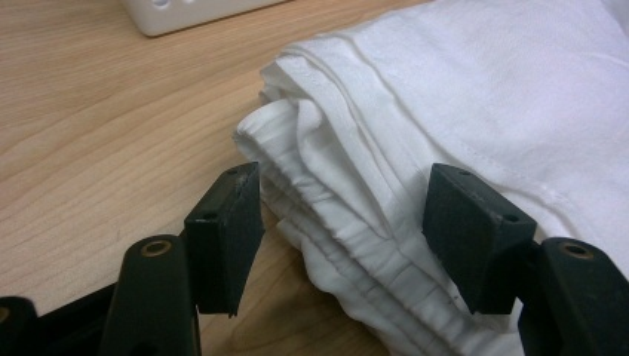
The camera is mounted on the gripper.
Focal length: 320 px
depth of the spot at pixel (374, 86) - 12.6 cm
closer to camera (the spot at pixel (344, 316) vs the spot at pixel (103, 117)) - the spot at pixel (344, 316)
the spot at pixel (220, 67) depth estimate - 17.7 cm
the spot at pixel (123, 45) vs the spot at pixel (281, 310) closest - the spot at pixel (281, 310)
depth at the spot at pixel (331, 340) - 11.9 cm
